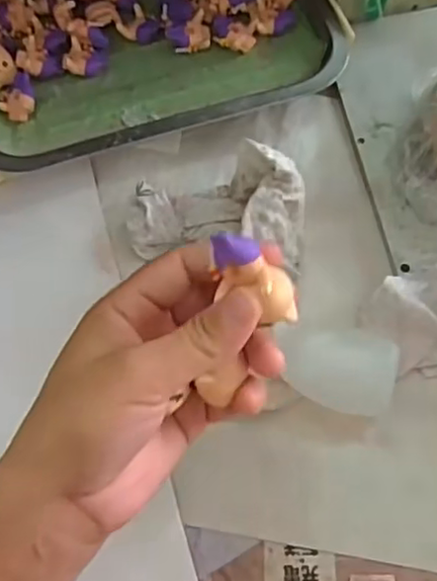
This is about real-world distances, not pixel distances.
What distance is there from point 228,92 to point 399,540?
30.4 centimetres

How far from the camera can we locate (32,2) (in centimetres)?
46.7

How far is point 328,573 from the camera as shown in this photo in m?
0.337

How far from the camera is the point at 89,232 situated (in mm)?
421

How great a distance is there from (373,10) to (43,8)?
23.8 cm

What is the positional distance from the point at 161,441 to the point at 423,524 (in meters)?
0.162

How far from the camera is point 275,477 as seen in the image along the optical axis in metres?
0.358

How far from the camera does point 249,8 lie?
1.494 feet

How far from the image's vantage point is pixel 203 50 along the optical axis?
458 mm

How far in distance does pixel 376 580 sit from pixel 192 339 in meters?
0.184

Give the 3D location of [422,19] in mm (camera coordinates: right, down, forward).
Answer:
(146, -194, 450)

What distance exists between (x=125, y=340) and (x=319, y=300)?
16.9 centimetres

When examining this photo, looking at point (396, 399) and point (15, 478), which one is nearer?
point (15, 478)

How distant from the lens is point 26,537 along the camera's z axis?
0.249 meters

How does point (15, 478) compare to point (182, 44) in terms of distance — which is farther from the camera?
point (182, 44)

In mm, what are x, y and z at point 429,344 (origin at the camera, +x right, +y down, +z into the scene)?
(124, 32, 370)

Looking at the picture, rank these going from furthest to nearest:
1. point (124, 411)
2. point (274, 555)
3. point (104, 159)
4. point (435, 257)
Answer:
point (104, 159), point (435, 257), point (274, 555), point (124, 411)

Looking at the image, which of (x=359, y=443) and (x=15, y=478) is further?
(x=359, y=443)

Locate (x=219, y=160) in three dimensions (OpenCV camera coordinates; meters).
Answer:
(0.001, -0.089, 0.439)

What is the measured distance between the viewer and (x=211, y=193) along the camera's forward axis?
16.81 inches

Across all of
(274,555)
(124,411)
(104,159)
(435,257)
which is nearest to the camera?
(124,411)

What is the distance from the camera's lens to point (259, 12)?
1.480 feet

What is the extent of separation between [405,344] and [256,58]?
22.7 cm
